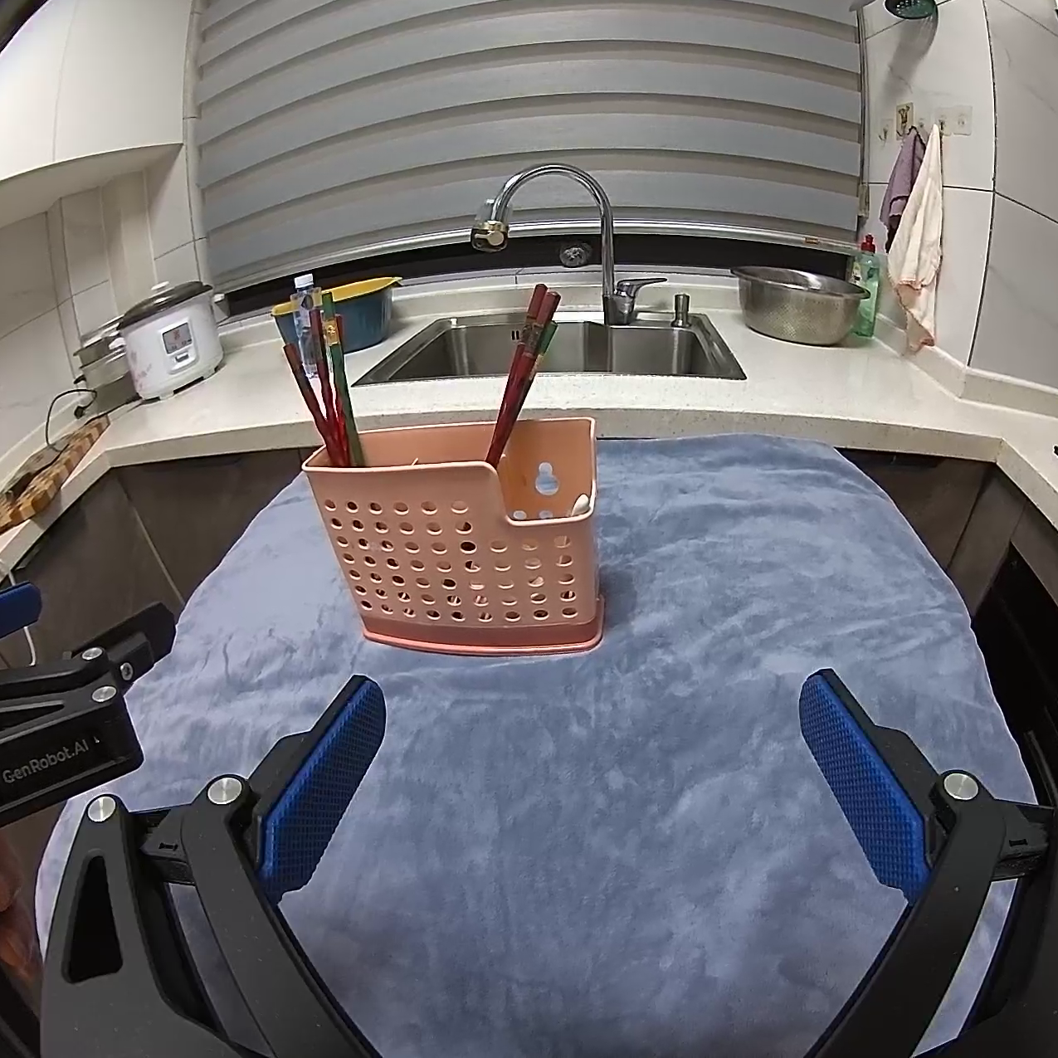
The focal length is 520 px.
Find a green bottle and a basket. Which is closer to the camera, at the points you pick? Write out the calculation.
Green bottle: at (865, 273), depth ≈ 86.1 cm
Basket: at (459, 553), depth ≈ 30.4 cm
Comparison: 30.4 < 86.1
Closer to the camera: basket
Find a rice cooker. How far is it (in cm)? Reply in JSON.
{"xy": [177, 348], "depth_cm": 76.9}
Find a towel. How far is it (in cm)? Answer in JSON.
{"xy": [915, 254], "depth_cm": 64.0}
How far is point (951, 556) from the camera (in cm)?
69.7
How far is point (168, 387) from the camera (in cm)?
79.9
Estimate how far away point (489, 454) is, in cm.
31.1
